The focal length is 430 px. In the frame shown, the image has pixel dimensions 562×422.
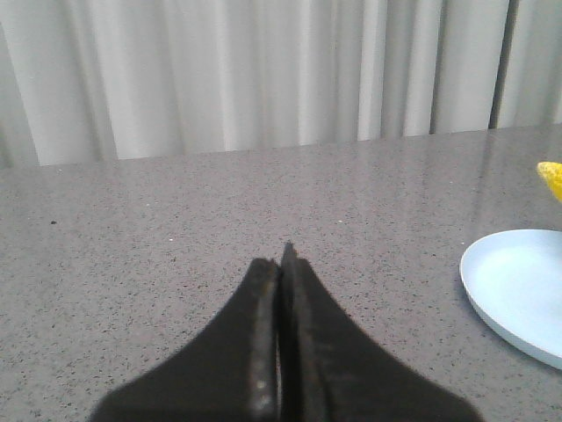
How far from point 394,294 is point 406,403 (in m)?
0.354

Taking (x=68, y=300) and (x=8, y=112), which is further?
(x=8, y=112)

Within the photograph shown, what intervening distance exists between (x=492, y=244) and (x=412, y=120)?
39.3cm

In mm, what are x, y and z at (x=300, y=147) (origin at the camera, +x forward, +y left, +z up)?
(766, -34, 79)

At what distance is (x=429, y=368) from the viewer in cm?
32.0

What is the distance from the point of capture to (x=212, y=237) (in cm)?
50.0

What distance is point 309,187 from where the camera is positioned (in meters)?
0.610

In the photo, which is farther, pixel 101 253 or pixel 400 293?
pixel 101 253

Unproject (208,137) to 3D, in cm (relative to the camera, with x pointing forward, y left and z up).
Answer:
(76.0, 12.9, 9.5)

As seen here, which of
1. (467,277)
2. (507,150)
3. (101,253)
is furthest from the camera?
(507,150)

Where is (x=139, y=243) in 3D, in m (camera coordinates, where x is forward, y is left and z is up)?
(0.496, 0.163, -0.060)

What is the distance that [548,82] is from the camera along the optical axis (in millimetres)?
792

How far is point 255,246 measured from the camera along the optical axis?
18.84 inches

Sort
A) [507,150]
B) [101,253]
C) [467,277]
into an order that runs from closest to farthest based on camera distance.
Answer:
[467,277]
[101,253]
[507,150]

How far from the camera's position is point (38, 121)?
0.703 meters

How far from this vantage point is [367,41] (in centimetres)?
70.6

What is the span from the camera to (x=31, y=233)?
0.531 meters

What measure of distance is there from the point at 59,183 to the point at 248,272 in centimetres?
65.5

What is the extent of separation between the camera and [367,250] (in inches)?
18.17

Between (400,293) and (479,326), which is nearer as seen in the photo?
(479,326)

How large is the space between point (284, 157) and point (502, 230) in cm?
35.3

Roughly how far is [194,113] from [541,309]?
1.893 ft

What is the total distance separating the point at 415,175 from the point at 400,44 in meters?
0.244
